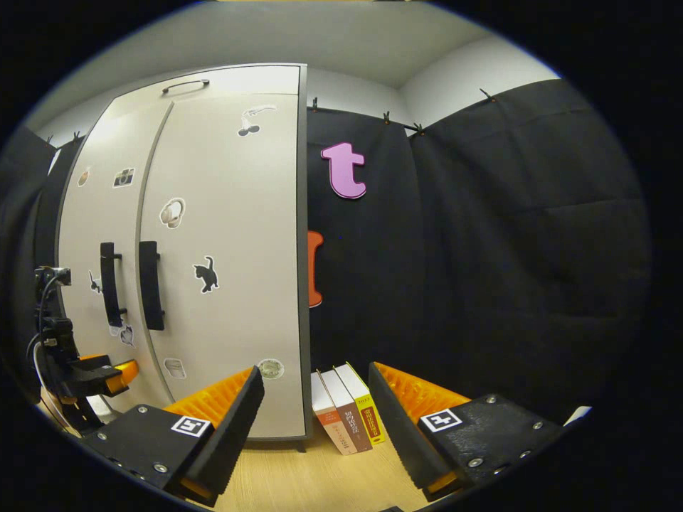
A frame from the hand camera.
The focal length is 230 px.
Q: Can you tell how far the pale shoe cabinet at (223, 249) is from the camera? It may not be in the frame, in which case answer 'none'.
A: 29.4cm
